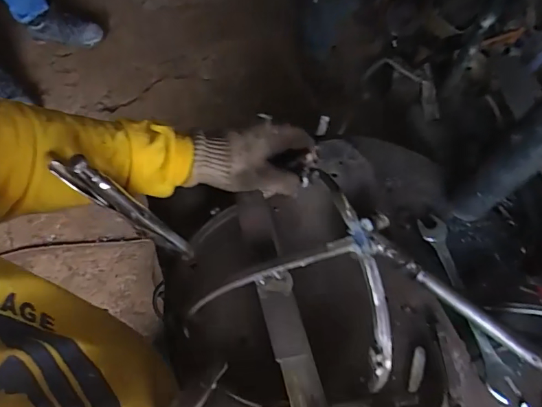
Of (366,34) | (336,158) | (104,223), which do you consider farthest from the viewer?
(366,34)

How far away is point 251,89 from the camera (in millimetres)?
1698

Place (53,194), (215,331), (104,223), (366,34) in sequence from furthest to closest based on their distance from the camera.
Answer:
(366,34), (104,223), (215,331), (53,194)

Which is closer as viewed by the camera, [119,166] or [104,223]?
[119,166]

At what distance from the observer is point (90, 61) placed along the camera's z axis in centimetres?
167.7

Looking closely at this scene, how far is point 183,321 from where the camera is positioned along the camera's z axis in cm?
44.1

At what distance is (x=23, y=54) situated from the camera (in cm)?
167.7

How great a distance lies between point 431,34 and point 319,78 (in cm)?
42.5

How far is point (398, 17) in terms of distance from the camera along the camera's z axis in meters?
1.622

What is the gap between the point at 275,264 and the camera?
1.225 feet

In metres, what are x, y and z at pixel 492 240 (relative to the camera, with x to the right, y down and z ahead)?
(0.277, 0.047, 0.547)

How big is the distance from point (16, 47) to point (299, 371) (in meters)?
1.804

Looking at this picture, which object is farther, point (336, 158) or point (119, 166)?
point (336, 158)

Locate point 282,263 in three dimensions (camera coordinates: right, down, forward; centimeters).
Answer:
(1.0, 5.2, 37.3)

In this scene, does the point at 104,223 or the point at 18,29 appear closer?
the point at 104,223

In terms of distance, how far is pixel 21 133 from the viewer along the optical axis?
0.343m

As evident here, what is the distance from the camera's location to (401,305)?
484 mm

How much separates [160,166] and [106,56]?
4.902 ft

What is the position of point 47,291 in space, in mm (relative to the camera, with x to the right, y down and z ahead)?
(-154, 61, 297)

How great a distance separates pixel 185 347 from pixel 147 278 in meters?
0.920

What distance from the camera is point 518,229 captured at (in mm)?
556

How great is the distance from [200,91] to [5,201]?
4.681ft

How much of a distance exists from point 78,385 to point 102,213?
1217mm
